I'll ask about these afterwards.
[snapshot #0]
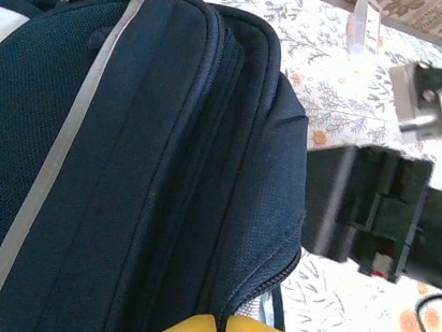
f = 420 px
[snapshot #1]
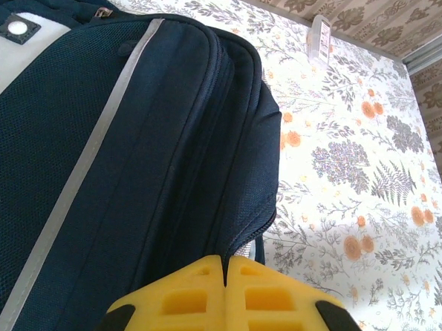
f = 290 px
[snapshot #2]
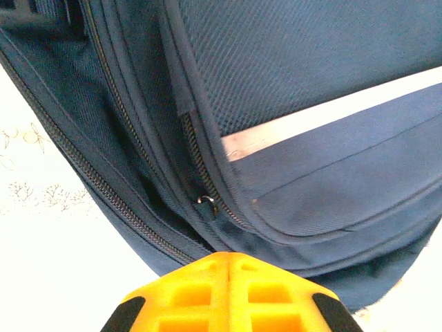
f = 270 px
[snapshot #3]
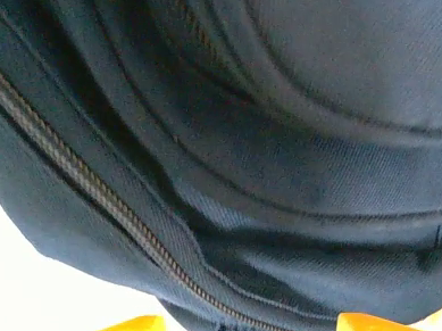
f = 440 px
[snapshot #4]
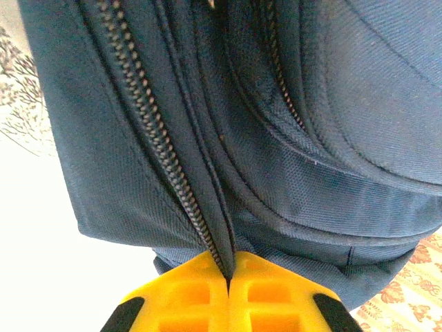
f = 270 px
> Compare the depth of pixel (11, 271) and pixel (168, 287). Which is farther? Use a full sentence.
Comparing how far pixel (11, 271) and pixel (168, 287) are from the camera, the farther is pixel (11, 271).
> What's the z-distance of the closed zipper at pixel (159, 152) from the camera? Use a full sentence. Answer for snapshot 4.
The depth of the closed zipper at pixel (159, 152) is 3.0 inches.
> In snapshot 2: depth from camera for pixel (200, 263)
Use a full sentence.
Pixel (200, 263) appears at a camera distance of 3.2 inches.
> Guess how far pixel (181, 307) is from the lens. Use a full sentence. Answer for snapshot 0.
By my estimate, pixel (181, 307) is 4.5 inches from the camera.
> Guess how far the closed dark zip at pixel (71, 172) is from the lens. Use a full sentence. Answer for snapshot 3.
The range from the camera to the closed dark zip at pixel (71, 172) is 3.6 inches.
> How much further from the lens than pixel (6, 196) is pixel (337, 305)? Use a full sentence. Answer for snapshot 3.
Relative to pixel (6, 196), pixel (337, 305) is further back by 1.0 inches.
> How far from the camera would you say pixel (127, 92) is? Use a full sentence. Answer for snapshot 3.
The camera sees pixel (127, 92) at a depth of 3.5 inches.
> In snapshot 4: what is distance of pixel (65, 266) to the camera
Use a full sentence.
The distance from the camera to pixel (65, 266) comes out to 5.8 inches.
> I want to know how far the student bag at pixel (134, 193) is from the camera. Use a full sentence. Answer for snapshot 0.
Along the camera's viewing axis, the student bag at pixel (134, 193) is 5.5 inches out.
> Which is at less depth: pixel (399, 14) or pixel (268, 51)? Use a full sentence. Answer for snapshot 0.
Between pixel (399, 14) and pixel (268, 51), the one more in the foreground is pixel (268, 51).
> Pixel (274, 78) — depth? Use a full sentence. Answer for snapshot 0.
The estimated depth of pixel (274, 78) from the camera is 5.8 inches.
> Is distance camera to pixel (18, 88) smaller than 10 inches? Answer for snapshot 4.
yes
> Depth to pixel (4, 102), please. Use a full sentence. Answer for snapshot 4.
Relative to the camera, pixel (4, 102) sits at a depth of 4.2 inches.
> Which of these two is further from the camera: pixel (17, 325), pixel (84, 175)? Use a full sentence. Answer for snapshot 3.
Between pixel (17, 325) and pixel (84, 175), the greater distance from the camera belongs to pixel (17, 325).
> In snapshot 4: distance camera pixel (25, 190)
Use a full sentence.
The estimated depth of pixel (25, 190) from the camera is 4.8 inches.
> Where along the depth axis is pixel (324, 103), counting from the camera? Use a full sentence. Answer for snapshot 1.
Pixel (324, 103) appears at a camera distance of 21.6 inches.
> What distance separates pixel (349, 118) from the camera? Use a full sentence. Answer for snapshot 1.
Pixel (349, 118) lies at roughly 22.5 inches from the camera.
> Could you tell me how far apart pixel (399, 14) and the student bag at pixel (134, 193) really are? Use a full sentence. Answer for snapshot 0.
Between pixel (399, 14) and the student bag at pixel (134, 193), the distance is 28.1 inches.
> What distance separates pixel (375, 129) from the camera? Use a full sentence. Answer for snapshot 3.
Looking through the camera, pixel (375, 129) is about 3.5 inches away.
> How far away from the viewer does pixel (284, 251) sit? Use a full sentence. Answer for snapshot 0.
Looking through the camera, pixel (284, 251) is about 4.1 inches away.
